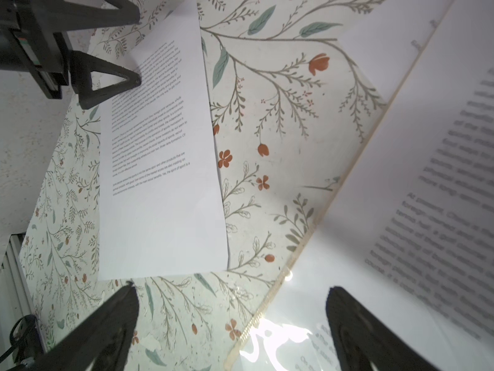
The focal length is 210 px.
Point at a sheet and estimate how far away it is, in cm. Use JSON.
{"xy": [161, 233], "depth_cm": 22.6}
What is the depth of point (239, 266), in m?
0.17
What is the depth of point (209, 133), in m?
0.21
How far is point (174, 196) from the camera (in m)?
0.22
